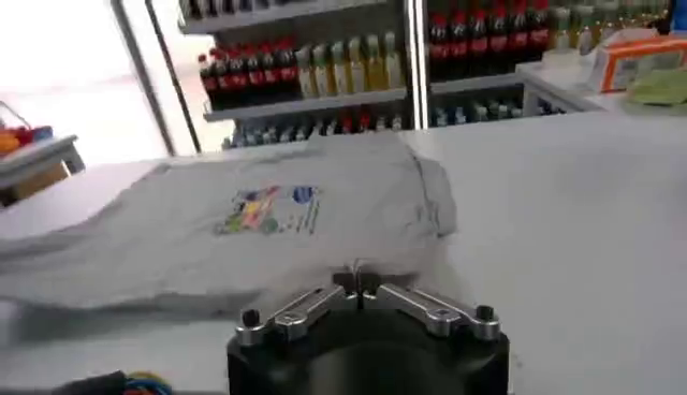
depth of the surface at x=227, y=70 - 149.8 cm
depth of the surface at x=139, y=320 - 36.4 cm
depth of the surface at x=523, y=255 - 36.9 cm
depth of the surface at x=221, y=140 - 230.7 cm
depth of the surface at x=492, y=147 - 62.4 cm
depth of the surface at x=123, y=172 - 85.5 cm
